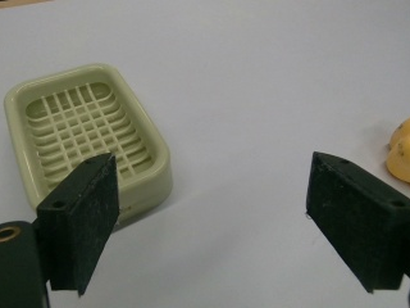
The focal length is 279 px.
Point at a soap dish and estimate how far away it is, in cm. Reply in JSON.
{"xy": [86, 131], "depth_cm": 20.6}
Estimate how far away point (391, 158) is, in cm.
20.2
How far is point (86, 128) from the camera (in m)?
0.206
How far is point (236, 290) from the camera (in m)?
0.155
